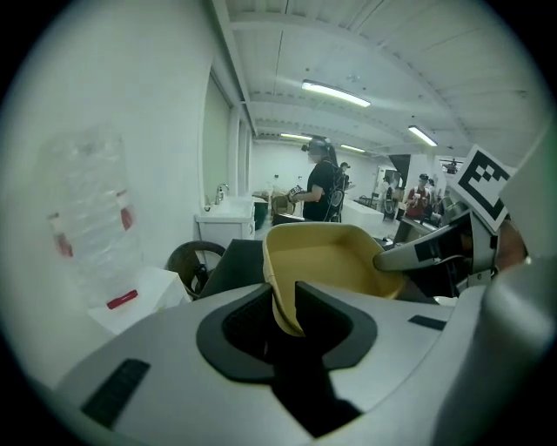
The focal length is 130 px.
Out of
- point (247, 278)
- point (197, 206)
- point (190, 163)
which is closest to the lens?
point (247, 278)

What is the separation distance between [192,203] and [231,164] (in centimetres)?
189.8

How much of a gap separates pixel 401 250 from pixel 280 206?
283.1 cm

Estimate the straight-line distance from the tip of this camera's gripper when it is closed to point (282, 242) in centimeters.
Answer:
5.4

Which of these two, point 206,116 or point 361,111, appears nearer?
point 206,116

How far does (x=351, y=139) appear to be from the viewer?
404.7 centimetres

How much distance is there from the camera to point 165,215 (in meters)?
0.678

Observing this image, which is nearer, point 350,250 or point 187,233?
point 350,250

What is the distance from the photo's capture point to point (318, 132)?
3.917 m

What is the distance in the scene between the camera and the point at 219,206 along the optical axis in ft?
4.622

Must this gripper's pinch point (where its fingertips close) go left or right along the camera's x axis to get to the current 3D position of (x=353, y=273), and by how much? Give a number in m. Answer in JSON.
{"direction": "right", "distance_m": 0.090}

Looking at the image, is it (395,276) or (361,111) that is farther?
(361,111)

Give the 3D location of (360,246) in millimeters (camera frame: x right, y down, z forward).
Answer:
(111, 36, 164)

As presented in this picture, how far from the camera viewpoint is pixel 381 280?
0.477 ft

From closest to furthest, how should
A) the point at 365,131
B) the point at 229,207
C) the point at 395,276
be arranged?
the point at 395,276
the point at 229,207
the point at 365,131

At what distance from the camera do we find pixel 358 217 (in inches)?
109.00

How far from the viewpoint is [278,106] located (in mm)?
2719

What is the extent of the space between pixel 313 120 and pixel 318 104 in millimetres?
1490

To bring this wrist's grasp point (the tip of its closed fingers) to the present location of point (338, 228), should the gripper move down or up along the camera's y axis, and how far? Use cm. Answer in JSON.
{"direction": "up", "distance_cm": 4.3}

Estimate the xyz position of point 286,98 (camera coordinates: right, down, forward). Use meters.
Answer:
(0.136, -2.600, 2.199)

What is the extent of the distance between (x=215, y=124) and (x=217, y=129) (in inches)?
4.29

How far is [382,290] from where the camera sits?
14.1cm

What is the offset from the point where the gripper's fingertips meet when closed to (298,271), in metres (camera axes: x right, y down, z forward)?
(0.013, 0.007, 0.040)

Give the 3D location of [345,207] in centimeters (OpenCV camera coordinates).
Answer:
(170.8, -34.2, 320.7)

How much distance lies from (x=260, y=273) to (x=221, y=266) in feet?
0.221

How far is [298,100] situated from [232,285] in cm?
340.4

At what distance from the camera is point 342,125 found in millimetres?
3289
